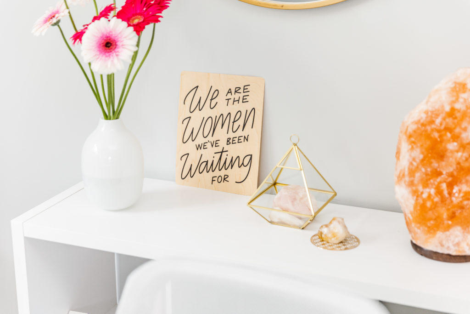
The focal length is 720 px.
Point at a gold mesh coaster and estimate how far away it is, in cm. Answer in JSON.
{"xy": [338, 247], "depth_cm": 110.8}
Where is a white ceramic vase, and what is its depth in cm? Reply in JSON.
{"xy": [113, 165], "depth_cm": 119.5}
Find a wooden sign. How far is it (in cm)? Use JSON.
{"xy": [219, 131], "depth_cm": 129.9}
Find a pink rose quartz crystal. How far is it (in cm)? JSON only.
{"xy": [294, 200], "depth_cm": 118.6}
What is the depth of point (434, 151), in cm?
103.0
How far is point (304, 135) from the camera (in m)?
1.256
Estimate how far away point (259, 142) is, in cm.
127.5
